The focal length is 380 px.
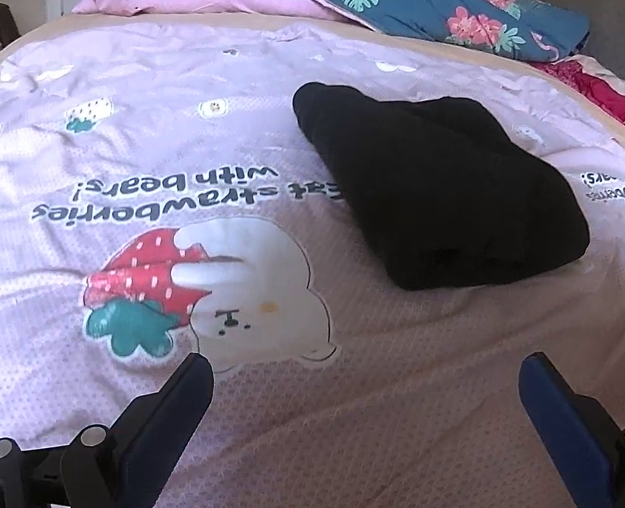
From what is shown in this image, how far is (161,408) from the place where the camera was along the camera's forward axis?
0.271 ft

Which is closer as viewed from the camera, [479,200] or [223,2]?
[479,200]

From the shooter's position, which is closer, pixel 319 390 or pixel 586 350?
pixel 319 390

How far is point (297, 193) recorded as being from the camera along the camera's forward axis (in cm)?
30.7

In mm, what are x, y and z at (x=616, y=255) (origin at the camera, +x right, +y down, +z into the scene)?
(291, 1, 278)

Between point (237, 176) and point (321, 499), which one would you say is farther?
point (237, 176)

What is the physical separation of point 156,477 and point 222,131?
0.35 metres

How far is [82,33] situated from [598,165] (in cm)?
89.2

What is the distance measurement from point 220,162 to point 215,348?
191 mm

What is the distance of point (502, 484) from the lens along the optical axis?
142mm

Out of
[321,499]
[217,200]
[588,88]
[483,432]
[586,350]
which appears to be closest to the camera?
[321,499]

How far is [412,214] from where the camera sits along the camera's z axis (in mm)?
228

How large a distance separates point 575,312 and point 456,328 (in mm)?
105

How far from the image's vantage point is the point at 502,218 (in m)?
0.23

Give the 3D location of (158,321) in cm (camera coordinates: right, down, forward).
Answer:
(-8.9, 3.8, 20.1)

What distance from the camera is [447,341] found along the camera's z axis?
7.84 inches

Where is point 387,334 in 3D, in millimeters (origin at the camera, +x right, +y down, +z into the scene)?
(40, 44, 199)

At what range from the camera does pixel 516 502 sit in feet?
0.44

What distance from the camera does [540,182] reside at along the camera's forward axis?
25.2 cm

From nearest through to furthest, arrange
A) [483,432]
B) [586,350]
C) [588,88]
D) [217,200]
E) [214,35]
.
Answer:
[483,432]
[586,350]
[217,200]
[214,35]
[588,88]

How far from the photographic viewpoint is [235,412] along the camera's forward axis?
6.28 inches

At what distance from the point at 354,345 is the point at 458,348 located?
0.06 meters

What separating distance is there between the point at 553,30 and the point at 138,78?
1.38m
